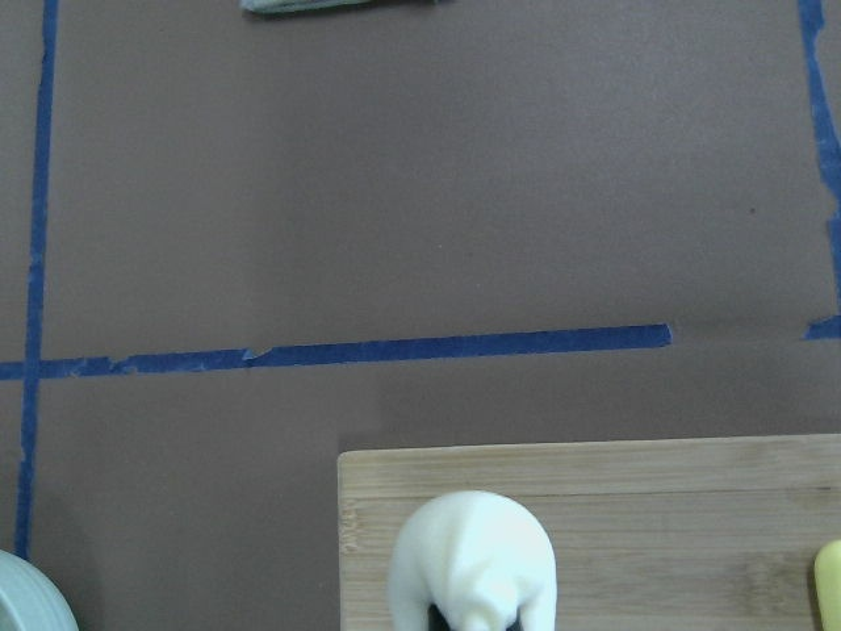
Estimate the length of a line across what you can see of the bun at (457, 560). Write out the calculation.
Physical size ≈ 4.1 cm
Endpoints: (390, 560), (555, 560)
Apparent size = 555 − 390 = 165 px
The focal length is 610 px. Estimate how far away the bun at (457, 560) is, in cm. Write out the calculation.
Depth = focal length × physical size ÷ apparent size = 610 × 4.1 ÷ 165 = 15.2 cm
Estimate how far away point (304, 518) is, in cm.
28.8
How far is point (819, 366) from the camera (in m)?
0.25
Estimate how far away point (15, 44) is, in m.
0.36
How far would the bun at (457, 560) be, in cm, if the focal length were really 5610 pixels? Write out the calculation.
Depth = focal length × physical size ÷ apparent size = 5610 × 4.1 ÷ 165 = 139.4 cm
